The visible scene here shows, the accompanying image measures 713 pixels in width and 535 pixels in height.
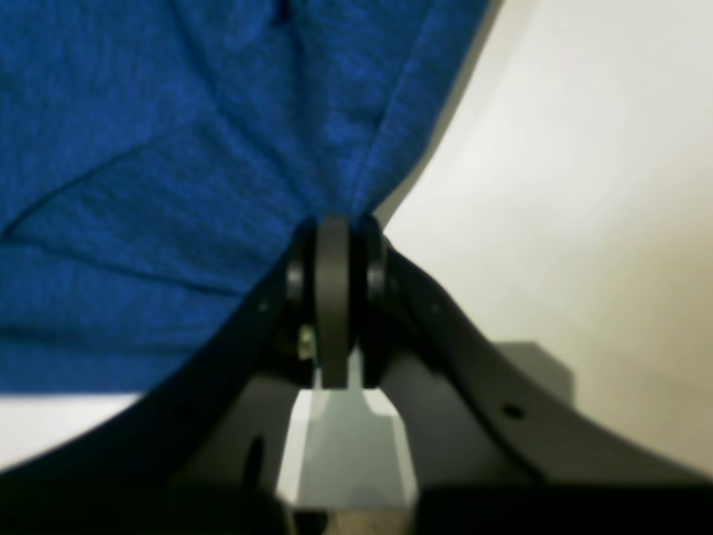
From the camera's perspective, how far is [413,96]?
0.370 feet

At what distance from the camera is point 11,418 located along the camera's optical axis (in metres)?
0.146

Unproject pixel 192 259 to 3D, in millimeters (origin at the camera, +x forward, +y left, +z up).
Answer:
(128, 51, 2)

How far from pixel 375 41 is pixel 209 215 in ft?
0.233

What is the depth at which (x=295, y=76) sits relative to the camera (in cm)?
12.0

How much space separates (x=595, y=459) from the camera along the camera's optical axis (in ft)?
0.161

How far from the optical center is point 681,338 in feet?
0.363

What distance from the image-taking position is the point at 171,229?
5.09 inches

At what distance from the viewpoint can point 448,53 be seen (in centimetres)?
11.4

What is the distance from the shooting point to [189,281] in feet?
0.422

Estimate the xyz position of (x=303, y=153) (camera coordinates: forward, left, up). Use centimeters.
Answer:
(12.0, 1.5, 3.3)

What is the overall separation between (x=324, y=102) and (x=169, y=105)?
0.050 meters

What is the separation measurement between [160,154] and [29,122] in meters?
0.048

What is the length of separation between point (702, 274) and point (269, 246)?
0.124 m

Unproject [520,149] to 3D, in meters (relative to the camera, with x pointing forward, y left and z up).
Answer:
(0.115, -0.047, 0.034)

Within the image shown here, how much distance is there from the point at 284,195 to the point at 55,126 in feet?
0.265

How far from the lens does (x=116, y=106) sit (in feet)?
0.432

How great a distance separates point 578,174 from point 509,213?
22mm
